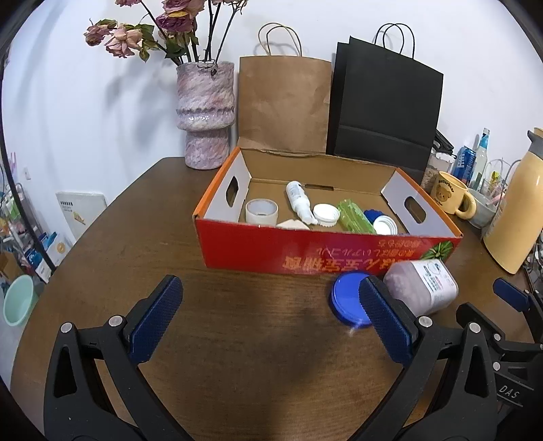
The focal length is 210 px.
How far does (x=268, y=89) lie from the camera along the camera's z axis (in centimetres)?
39.0

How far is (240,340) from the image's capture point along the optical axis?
0.520 feet

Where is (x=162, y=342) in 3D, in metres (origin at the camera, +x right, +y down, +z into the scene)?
(-0.096, 0.115, 0.143)

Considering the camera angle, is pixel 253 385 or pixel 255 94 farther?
pixel 255 94

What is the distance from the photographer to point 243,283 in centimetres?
21.1

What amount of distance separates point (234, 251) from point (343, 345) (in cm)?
14.0

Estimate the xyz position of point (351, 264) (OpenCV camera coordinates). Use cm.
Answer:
(8.7, 5.3, 20.8)

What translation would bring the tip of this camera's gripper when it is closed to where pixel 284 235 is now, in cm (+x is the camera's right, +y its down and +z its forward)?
(1.4, -1.7, 5.5)

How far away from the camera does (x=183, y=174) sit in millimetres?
424

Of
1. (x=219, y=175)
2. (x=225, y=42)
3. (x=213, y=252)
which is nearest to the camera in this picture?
(x=213, y=252)

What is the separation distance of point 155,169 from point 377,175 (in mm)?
500

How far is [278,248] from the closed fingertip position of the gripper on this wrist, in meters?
0.067

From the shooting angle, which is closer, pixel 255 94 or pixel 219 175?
pixel 219 175

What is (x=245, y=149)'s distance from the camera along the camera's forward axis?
366 mm

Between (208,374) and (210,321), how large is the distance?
5.3 cm

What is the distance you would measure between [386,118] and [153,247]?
1.574ft

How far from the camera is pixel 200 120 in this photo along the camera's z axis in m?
0.364

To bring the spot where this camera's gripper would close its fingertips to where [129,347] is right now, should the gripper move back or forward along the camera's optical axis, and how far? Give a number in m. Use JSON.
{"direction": "back", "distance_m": 0.081}

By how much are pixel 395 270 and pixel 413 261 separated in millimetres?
26

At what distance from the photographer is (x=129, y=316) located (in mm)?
62

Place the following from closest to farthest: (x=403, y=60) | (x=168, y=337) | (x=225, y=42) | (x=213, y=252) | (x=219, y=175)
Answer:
1. (x=168, y=337)
2. (x=213, y=252)
3. (x=219, y=175)
4. (x=403, y=60)
5. (x=225, y=42)

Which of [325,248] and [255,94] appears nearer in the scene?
[325,248]

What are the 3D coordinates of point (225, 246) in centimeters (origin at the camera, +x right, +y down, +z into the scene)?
(-4.3, 3.1, 19.9)

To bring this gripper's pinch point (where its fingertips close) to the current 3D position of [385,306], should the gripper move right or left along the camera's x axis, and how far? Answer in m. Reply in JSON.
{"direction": "right", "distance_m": 0.050}

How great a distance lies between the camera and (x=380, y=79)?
31.3cm

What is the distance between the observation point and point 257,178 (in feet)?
1.311

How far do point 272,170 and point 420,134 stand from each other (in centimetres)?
35.3
